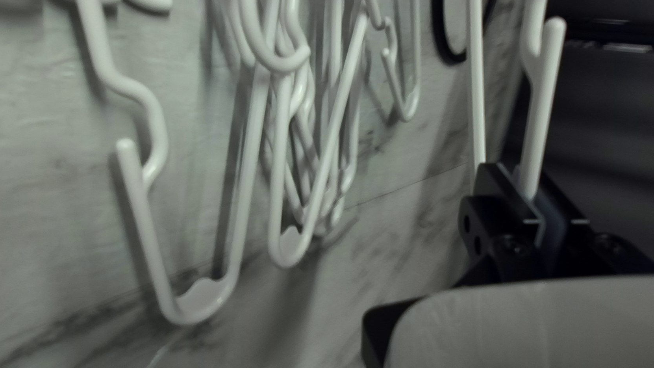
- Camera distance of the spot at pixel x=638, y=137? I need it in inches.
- 26.7 in.
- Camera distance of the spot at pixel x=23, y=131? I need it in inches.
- 5.0 in.
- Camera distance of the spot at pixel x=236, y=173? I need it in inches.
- 7.5 in.
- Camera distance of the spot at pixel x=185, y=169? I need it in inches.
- 6.7 in.
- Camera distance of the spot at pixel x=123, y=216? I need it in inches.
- 6.0 in.
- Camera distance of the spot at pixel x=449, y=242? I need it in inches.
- 16.2 in.
